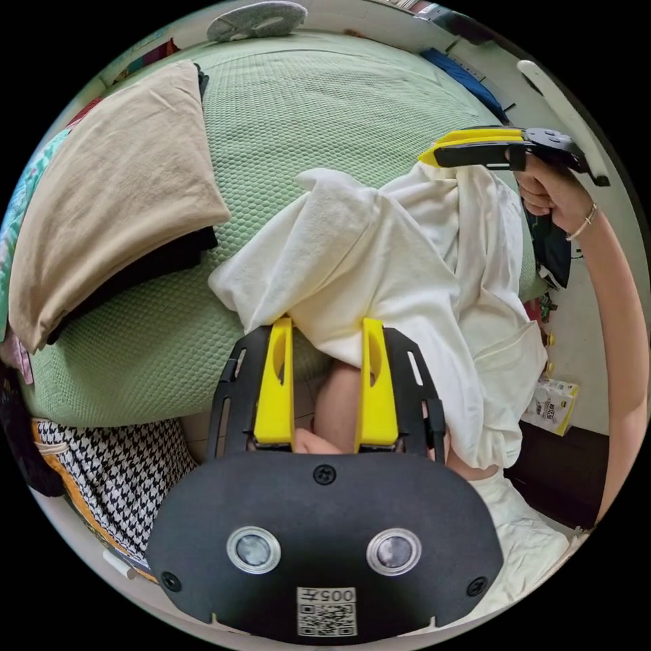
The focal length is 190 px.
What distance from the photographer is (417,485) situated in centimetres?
4.2

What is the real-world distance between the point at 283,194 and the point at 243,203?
0.037 meters

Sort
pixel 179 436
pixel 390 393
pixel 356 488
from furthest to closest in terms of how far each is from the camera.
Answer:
1. pixel 179 436
2. pixel 390 393
3. pixel 356 488

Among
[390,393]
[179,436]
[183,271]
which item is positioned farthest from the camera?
[179,436]

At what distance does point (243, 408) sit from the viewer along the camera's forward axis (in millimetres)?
69

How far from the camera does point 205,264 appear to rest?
137 millimetres

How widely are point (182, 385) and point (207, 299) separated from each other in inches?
3.41

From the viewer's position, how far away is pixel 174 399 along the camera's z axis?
0.144m

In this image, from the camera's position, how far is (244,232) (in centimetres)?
14.0

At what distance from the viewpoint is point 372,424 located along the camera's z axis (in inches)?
2.64

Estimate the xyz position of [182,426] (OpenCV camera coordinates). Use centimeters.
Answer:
(-48.8, 32.4, 46.6)

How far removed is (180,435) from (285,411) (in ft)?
2.090

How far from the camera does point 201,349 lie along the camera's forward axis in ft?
0.468

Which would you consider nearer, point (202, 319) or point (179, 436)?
point (202, 319)

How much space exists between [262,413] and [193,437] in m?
0.683

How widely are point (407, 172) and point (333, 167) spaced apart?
0.092 meters

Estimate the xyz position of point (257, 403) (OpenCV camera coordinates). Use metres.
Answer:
(-0.030, 0.031, 0.072)

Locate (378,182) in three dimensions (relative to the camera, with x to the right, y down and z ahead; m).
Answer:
(0.050, -0.149, 0.156)

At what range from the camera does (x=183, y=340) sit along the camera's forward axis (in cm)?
13.6

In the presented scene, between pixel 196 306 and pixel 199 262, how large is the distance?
0.123ft

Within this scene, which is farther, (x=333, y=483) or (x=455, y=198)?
(x=455, y=198)

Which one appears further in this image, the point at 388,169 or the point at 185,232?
the point at 388,169

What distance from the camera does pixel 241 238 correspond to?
0.461 ft
